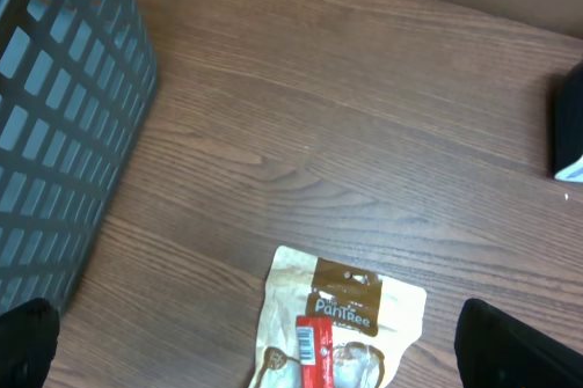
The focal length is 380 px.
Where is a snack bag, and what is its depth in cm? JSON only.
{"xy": [340, 319], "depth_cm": 35.6}
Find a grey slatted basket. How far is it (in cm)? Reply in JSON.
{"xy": [0, 174], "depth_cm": 21.6}
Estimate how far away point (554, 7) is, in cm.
39.7
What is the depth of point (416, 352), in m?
0.371
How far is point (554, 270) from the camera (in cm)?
37.6
